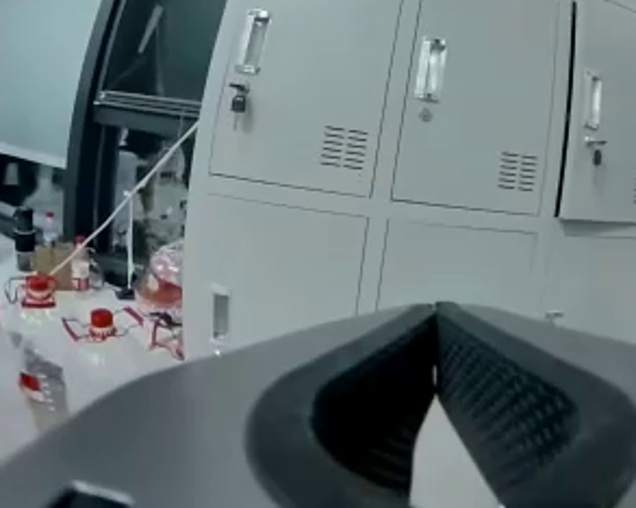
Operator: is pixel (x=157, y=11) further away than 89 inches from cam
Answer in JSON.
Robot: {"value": false}
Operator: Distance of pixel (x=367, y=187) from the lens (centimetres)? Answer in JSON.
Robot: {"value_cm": 50.0}
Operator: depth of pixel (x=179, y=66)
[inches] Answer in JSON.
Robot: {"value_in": 53.1}
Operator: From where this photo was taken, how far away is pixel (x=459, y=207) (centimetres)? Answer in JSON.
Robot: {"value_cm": 48.9}
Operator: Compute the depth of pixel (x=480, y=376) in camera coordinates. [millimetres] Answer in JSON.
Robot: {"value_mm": 89}
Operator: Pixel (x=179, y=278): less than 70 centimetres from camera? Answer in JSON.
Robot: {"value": false}
